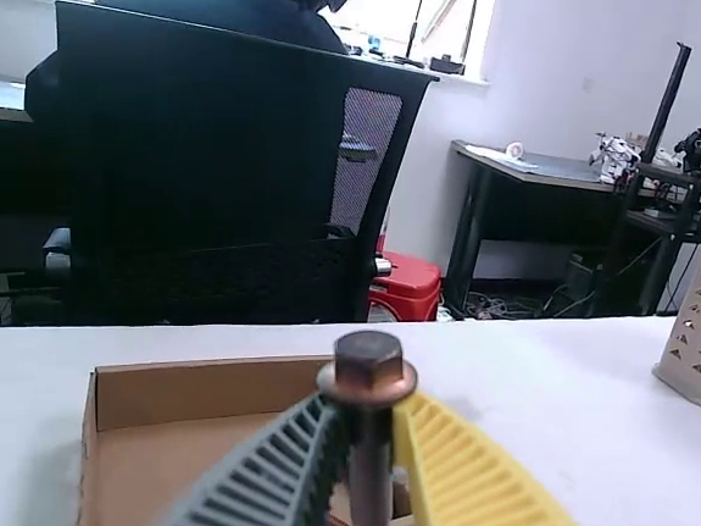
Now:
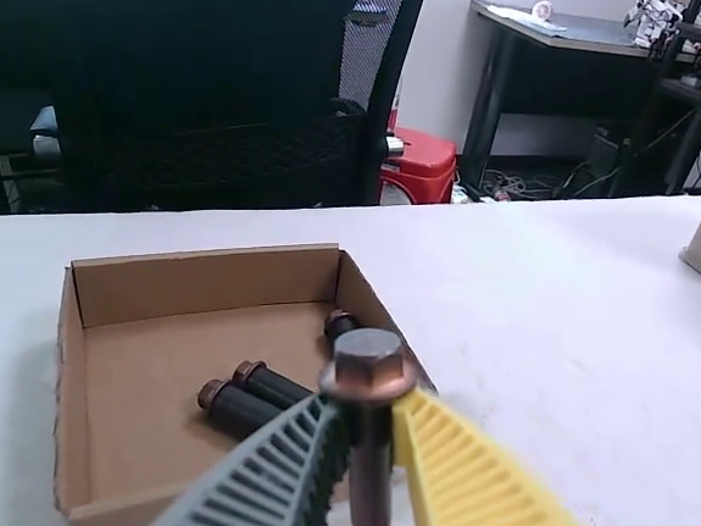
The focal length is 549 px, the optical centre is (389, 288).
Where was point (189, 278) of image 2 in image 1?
[199, 386]
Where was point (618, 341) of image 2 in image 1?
[599, 449]
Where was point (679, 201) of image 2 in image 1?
[649, 321]
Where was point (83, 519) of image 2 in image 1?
out of view
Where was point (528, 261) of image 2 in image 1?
[512, 374]
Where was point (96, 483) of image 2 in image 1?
out of view
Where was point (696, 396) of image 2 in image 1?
[675, 503]
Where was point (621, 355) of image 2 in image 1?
[602, 463]
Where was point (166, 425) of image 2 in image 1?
out of view
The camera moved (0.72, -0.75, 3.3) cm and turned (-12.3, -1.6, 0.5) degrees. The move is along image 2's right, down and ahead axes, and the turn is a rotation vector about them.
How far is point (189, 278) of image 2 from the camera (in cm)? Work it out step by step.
Same point in image 1: (199, 386)
Lens distortion: small
Corrected for the turn = (199, 386) rotated by (12.3, 1.6, -0.5) degrees = (219, 268)
Disparity in x = 219 - 189 = 30 px
Pixels from centre = 219 - 389 = -170 px
Depth = (focal length × move right - pixels from centre × move ahead) / disparity = (549 × 0.72 - (-170) × 3.3) / 30 = (395.28 - (-561)) / 30 = 956.28 / 30 = 31.9 cm
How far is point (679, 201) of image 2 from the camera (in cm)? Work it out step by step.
Same point in image 1: (649, 321)
Lens distortion: small
Corrected for the turn = (649, 321) rotated by (12.3, 1.6, -0.5) degrees = (671, 200)
Disparity in x = 671 - 679 = -8 px, too small to triangulate
Depth by eye ≈ 58.9 cm
